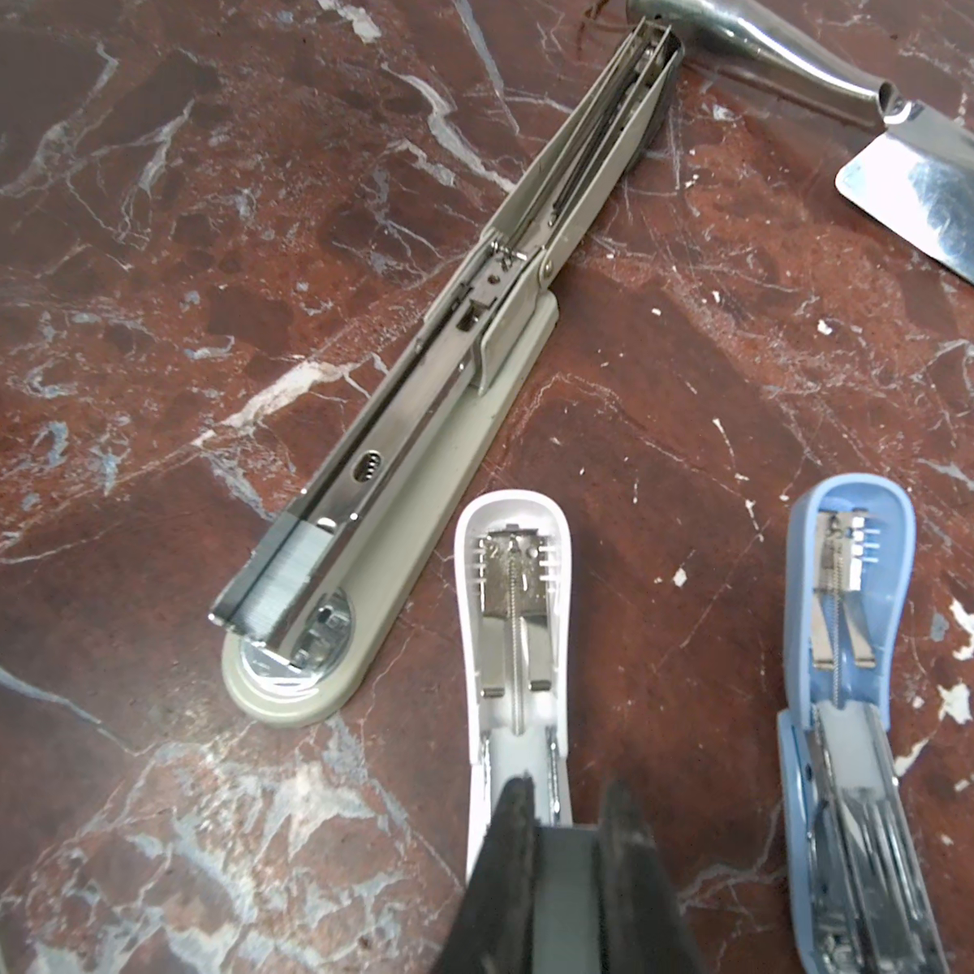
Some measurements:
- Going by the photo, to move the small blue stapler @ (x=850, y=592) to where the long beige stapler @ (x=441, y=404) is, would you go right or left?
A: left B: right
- A
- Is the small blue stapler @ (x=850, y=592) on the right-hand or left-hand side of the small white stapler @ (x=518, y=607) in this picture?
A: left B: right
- B
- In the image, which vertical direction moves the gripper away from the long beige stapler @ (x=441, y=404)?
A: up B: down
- B
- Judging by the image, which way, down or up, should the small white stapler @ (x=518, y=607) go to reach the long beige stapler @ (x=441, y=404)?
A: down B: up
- B
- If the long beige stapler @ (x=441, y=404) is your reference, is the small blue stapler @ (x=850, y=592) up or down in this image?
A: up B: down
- B
